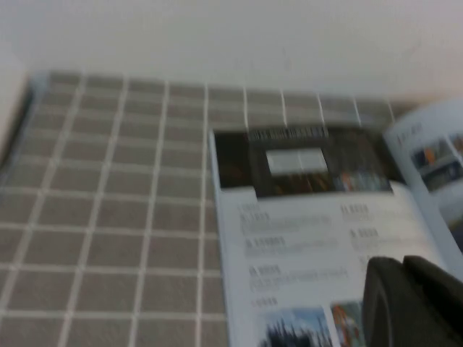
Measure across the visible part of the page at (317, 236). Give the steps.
Actual size: about 21.7 cm
Opposite edges: (220, 246), (425, 226)
Size in the image = sqrt((425 - 220)^2 + (246 - 226)^2) = 206 px
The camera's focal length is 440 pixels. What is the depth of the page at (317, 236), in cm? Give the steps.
Depth = focal length * actual size / size in the image = 440 * 21.7 / 206 = 46.3 cm
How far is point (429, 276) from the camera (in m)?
0.097
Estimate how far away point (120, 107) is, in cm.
53.6
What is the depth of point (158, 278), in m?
0.386
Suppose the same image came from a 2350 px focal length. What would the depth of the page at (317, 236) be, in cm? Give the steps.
Depth = focal length * actual size / size in the image = 2350 * 21.7 / 206 = 247.5 cm
